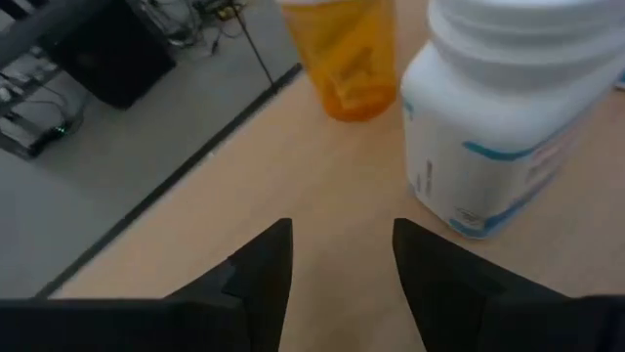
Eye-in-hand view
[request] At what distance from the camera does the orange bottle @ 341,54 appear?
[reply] roughly 12.0 cm
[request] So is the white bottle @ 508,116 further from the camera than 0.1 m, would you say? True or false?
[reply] false
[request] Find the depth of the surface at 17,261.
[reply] roughly 163.0 cm
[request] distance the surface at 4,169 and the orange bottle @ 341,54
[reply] roughly 288.6 cm
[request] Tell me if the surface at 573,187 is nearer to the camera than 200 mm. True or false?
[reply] true
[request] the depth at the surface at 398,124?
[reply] roughly 14.2 cm
